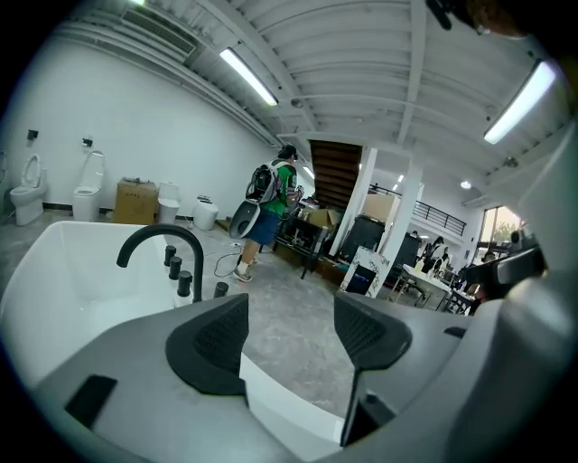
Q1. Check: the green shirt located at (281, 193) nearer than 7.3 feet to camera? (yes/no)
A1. Yes.

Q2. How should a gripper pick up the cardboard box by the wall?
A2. It should hold the box firmly by opposite sides without crushing the cardboard, and support it from below if it turns out to be heavy.

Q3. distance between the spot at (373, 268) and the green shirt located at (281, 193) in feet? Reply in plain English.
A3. Somewhere around 5 feet.

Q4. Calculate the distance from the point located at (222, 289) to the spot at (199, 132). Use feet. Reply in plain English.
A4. It's about 11 feet.

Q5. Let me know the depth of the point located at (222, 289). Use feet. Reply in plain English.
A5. Depth: 1 foot.

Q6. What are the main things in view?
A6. The view includes a bathtub with a black faucet, several toilets, a cardboard box, a person with a backpack, and cluttered tables.

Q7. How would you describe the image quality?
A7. It is a wide fisheye view with curved lines, dark corners and a slightly soft look in the distance.

